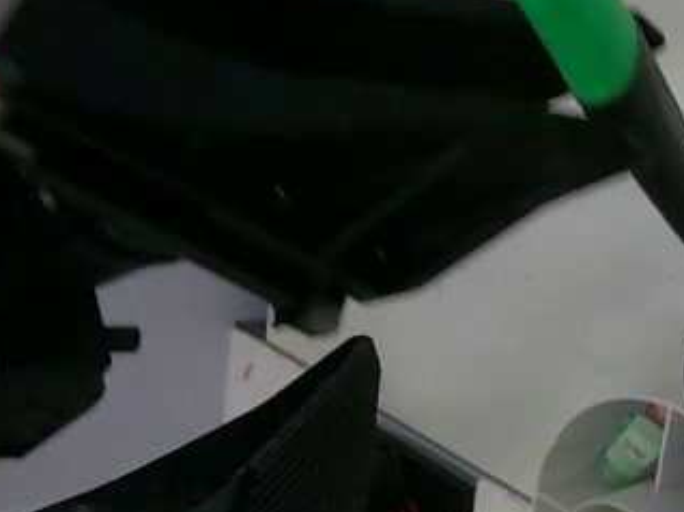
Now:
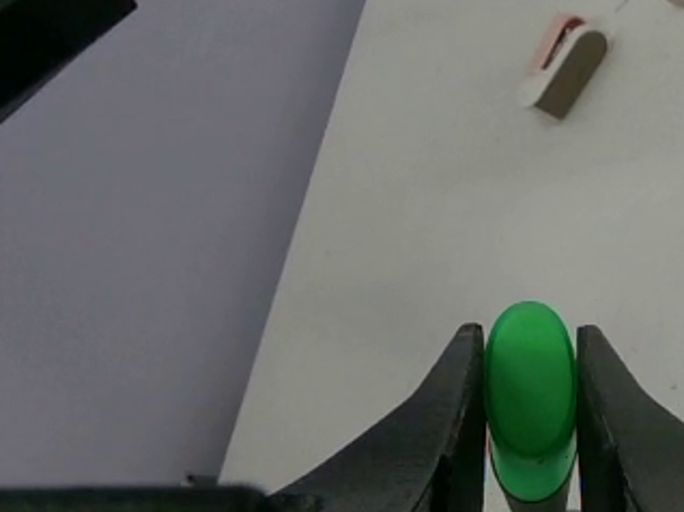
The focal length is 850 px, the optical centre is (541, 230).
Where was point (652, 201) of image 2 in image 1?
hidden
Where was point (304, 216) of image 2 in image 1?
hidden
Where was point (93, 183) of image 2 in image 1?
hidden
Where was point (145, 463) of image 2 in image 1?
[198, 321]
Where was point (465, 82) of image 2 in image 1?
out of view
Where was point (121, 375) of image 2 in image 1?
hidden
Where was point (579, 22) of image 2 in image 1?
out of view
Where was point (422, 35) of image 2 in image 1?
out of view
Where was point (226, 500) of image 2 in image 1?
on the gripper
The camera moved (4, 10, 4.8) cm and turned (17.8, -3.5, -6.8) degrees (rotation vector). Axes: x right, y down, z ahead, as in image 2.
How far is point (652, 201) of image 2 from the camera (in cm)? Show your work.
In image 1: hidden, so can't triangulate
Estimated depth ≈ 45.3 cm
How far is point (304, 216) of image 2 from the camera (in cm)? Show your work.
In image 1: hidden, so can't triangulate
Estimated depth ≈ 78.4 cm
